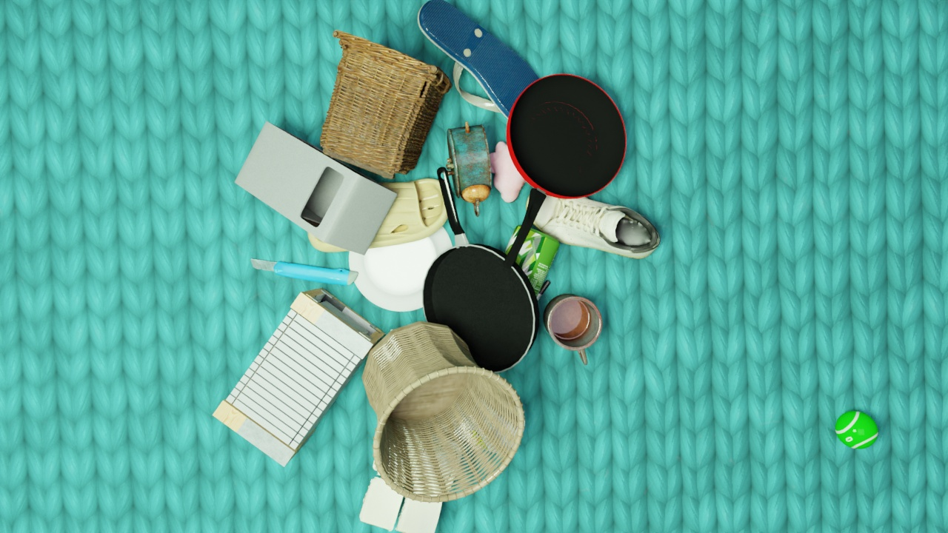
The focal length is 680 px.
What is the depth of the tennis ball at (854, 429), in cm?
118.6
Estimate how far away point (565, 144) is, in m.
1.087
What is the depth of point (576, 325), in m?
1.121
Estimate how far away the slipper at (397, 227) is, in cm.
117.1
